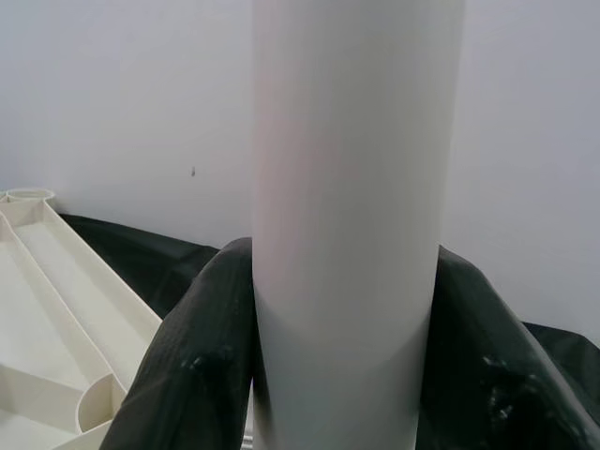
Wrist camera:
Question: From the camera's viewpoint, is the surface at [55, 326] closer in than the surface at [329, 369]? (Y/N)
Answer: N

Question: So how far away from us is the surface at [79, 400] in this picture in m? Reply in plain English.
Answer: Depth: 0.219 m.

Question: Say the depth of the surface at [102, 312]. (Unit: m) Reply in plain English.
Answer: Somewhere near 0.299 m.

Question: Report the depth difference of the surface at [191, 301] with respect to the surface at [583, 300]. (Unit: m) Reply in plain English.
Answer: Estimated -0.389 m.

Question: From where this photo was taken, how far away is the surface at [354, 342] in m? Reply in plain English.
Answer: About 0.062 m.

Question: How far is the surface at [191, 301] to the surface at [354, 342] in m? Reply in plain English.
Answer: Roughly 0.028 m in a straight line.

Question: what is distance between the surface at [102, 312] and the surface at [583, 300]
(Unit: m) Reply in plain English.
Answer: approx 0.517 m

